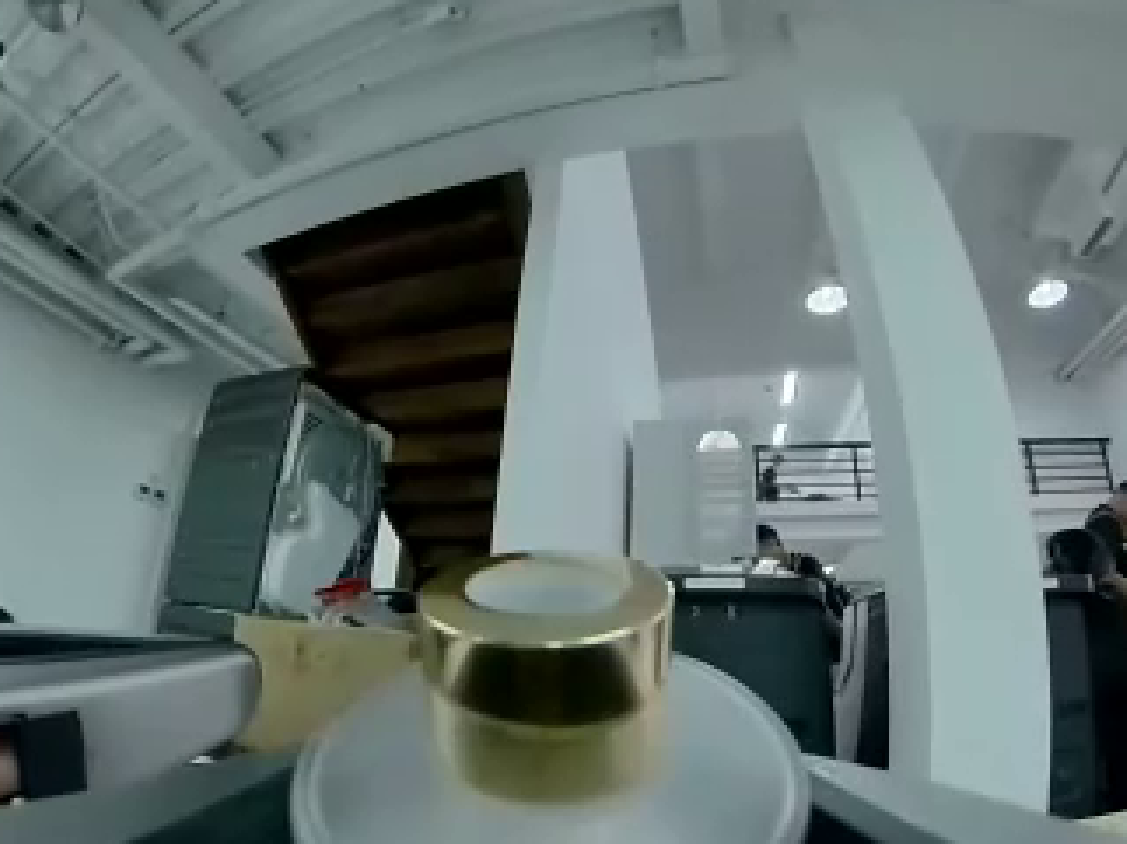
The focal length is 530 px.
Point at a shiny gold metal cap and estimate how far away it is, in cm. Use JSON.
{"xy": [544, 656], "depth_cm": 5.4}
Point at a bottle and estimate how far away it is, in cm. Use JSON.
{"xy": [551, 835], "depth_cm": 5.5}
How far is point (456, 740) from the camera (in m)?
0.059
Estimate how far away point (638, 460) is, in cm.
236.1
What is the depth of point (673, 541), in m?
2.184
